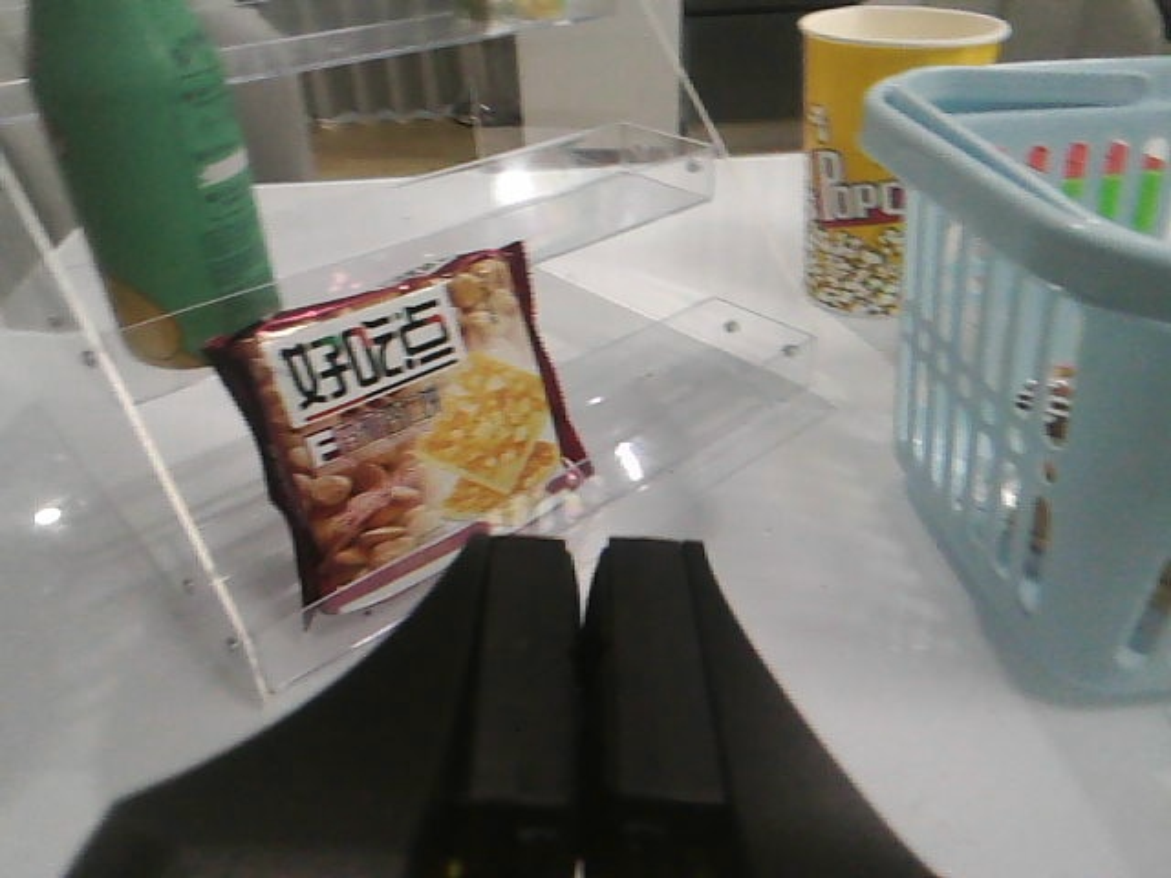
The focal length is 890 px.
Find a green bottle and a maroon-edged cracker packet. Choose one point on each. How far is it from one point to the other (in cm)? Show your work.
Green bottle: pixel (132, 92), depth ≈ 30.8 cm
Maroon-edged cracker packet: pixel (399, 403), depth ≈ 36.2 cm
Gap in the image plane ≈ 13.2 cm
Depth gap = 36.2 − 30.8 = 5.4 cm
Total distance = √(gap in the image plane² + depth gap²) = √(13.2² + 5.4²) = 14.3 cm
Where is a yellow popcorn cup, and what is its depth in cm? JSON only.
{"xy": [855, 44], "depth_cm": 51.6}
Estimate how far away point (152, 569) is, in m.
0.410
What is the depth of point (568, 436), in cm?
42.9
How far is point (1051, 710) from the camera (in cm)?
33.1
